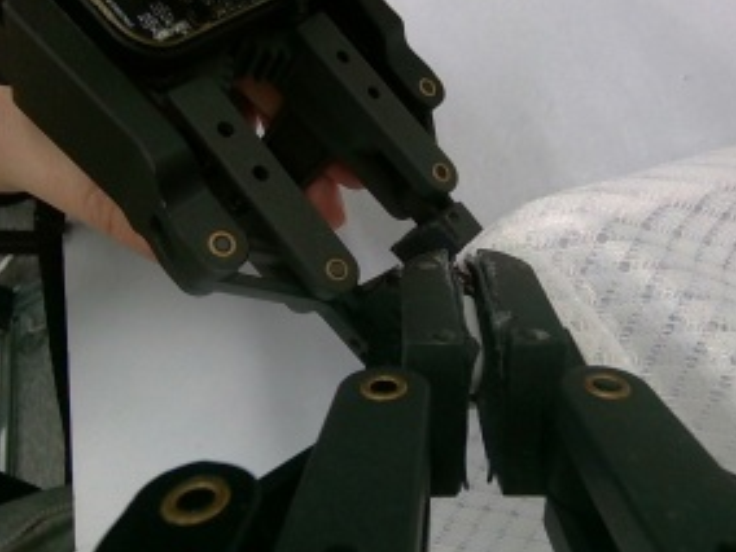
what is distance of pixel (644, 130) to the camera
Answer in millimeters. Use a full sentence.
The distance from the camera to pixel (644, 130) is 178 millimeters.
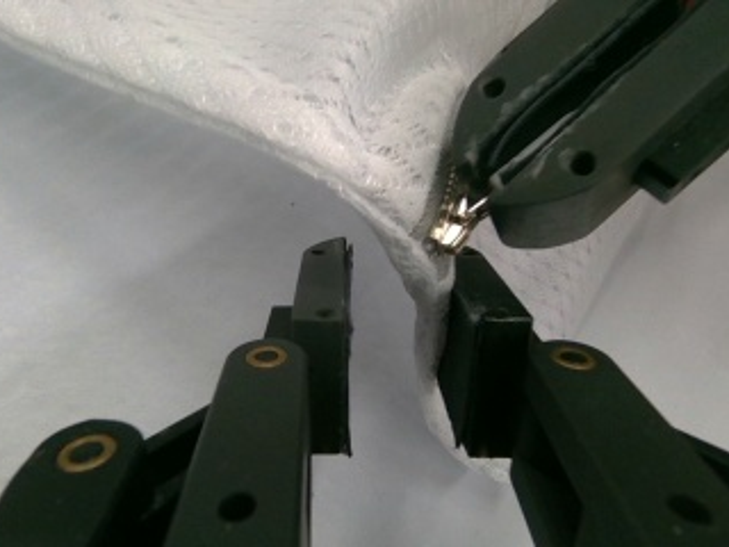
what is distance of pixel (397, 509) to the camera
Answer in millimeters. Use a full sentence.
The distance from the camera to pixel (397, 509) is 118 millimeters.
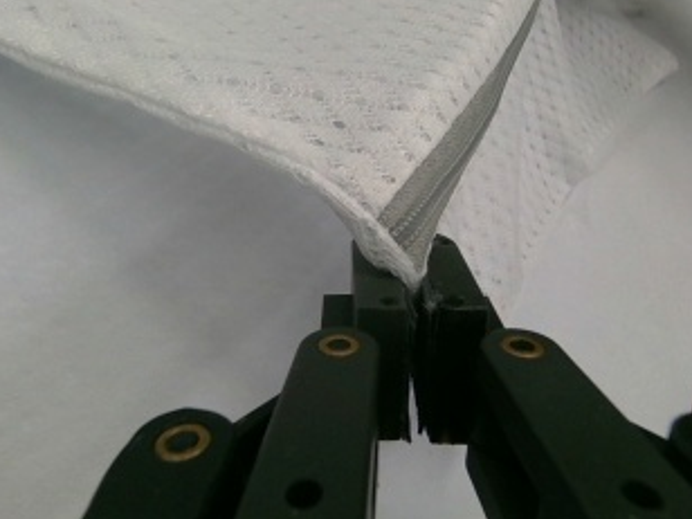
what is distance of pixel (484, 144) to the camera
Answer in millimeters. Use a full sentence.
The distance from the camera to pixel (484, 144) is 181 millimeters.
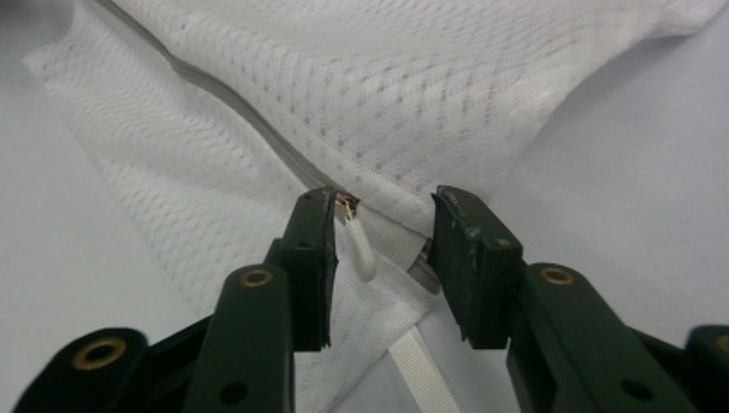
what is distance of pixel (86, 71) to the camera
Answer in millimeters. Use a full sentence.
The distance from the camera to pixel (86, 71) is 228 millimeters.
